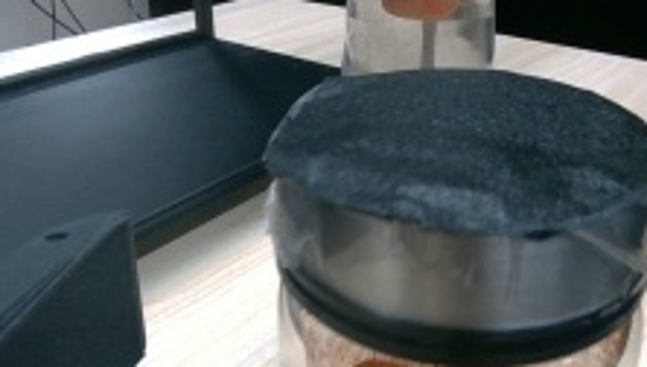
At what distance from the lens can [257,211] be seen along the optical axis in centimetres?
29.2

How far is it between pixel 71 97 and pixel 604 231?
37.5 centimetres

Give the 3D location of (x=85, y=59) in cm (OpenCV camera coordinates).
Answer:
(-15.8, -8.3, 43.9)

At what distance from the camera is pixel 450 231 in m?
0.069

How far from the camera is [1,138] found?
0.344 meters

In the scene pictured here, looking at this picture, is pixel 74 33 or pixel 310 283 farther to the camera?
pixel 74 33

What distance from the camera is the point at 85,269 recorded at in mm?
81

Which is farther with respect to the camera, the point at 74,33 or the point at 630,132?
the point at 74,33

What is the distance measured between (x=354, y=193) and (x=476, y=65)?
170 mm

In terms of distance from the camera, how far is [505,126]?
0.092m

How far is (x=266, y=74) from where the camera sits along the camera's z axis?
1.401 feet

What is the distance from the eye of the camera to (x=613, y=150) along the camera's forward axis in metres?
0.083

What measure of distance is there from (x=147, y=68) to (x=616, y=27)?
85.5 cm

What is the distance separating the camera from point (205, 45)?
49.1cm

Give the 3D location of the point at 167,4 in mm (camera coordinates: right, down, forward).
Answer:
(-337, -392, 1420)

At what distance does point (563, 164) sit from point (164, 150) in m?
0.270

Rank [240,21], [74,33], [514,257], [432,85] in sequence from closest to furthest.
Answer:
1. [514,257]
2. [432,85]
3. [240,21]
4. [74,33]
